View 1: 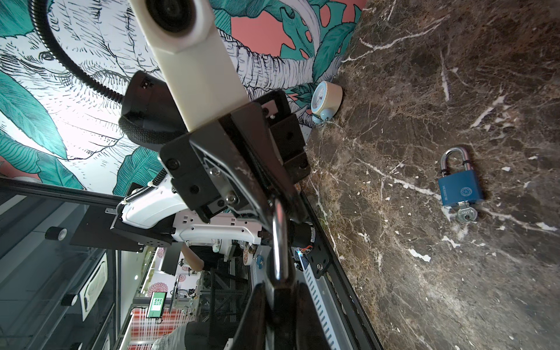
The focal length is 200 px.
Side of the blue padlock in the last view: right.
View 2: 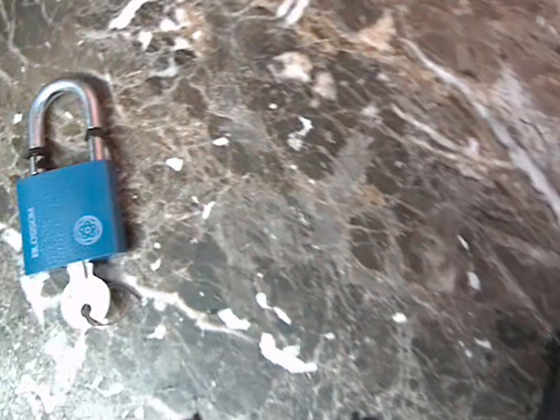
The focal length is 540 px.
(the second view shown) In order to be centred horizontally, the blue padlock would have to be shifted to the right.
